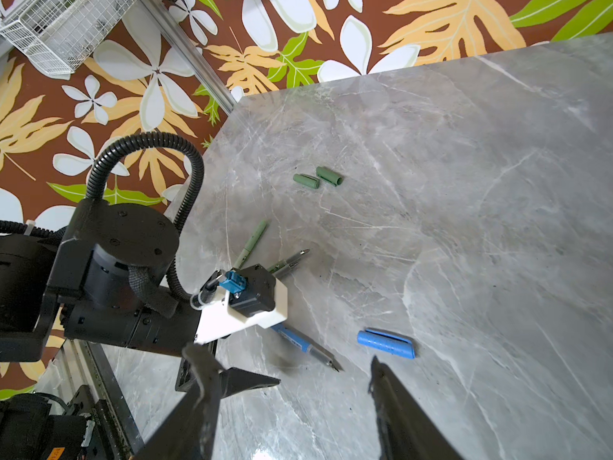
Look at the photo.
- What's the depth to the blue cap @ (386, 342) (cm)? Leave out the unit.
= 28.0
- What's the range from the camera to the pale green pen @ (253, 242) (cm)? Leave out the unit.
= 45.6
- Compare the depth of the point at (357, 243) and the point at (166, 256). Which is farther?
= point at (357, 243)
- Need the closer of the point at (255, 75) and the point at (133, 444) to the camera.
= point at (133, 444)
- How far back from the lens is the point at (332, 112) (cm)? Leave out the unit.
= 53.4
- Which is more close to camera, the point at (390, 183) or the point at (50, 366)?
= point at (390, 183)
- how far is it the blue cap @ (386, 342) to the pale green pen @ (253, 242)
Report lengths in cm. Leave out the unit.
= 26.3
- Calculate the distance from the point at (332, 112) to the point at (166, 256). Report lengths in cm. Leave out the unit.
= 44.2
